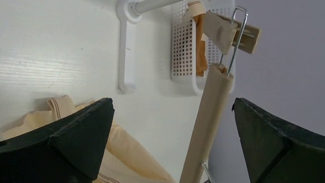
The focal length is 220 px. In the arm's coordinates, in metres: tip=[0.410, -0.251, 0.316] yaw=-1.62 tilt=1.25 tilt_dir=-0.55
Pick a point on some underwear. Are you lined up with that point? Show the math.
Underwear: pixel (121, 162)
Spot straight below the gripper: (10, 100)
Offset right in the image ≈ 0.116 m
Offset up in the image ≈ -0.096 m
Image right, in the arm's axes = (cos(yaw), sin(yaw)) = (cos(-1.62), sin(-1.62)) = (-0.049, -0.999)
Image up, in the arm's axes = (-sin(yaw), cos(yaw)) = (0.999, -0.049)
Move = offset right × image right + offset up × image up = 0.116 × (-0.049, -0.999) + (-0.096) × (0.999, -0.049) = (-0.102, -0.111) m
Target = tip + move = (0.410, -0.251) + (-0.102, -0.111) = (0.308, -0.362) m
Length of the move = √((-0.102)² + (-0.111)²) = 0.151 m
Lined up (within 0.02 m)? 0.151 ≥ 0.02, so no
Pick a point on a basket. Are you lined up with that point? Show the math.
Basket: pixel (183, 47)
Spot straight below the gripper: (10, 100)
Offset right in the image ≈ 0.351 m
Offset up in the image ≈ 0.137 m
Image right, in the arm's axes = (cos(yaw), sin(yaw)) = (cos(-1.62), sin(-1.62)) = (-0.049, -0.999)
Image up, in the arm's axes = (-sin(yaw), cos(yaw)) = (0.999, -0.049)
Move = offset right × image right + offset up × image up = 0.351 × (-0.049, -0.999) + 0.137 × (0.999, -0.049) = (0.120, -0.357) m
Target = tip + move = (0.410, -0.251) + (0.120, -0.357) = (0.530, -0.608) m
Length of the move = √(0.120² + (-0.357)²) = 0.377 m
Lined up (within 0.02 m)? 0.377 ≥ 0.02, so no
